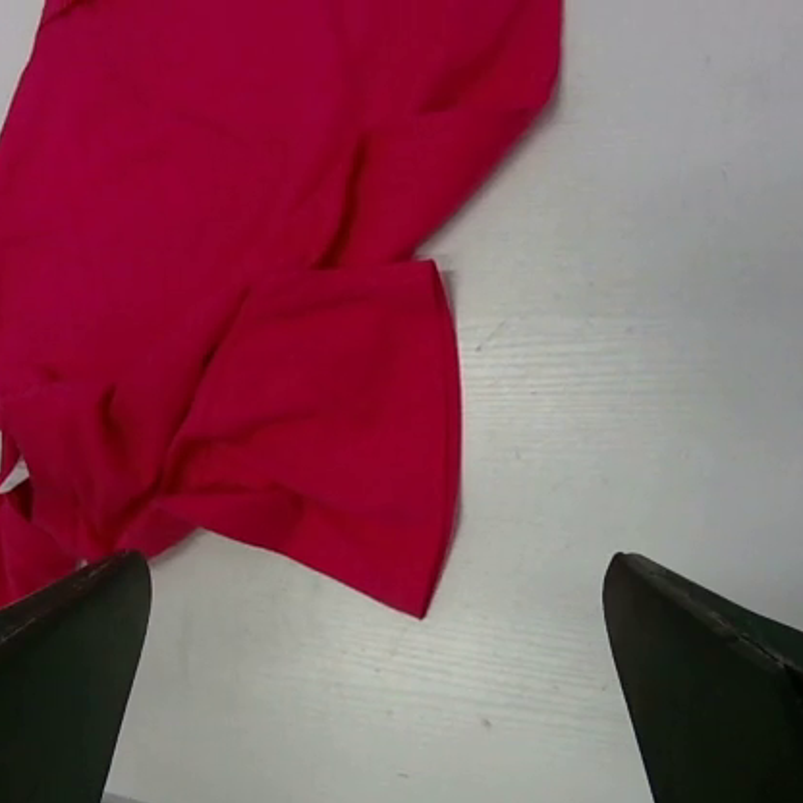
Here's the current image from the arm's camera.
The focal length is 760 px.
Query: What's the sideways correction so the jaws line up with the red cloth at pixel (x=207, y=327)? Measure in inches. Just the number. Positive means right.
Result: -3.7
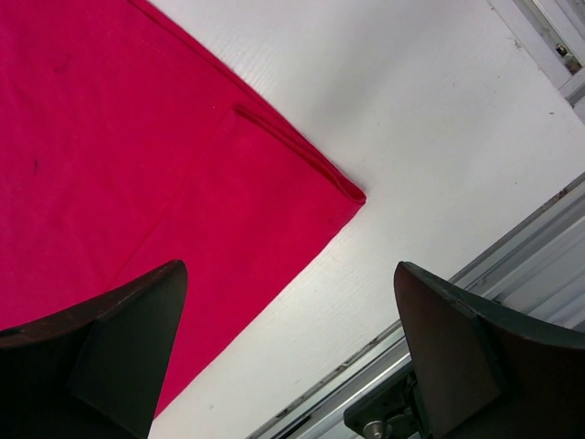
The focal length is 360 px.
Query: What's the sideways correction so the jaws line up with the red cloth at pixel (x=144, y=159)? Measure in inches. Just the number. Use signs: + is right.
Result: -4.3
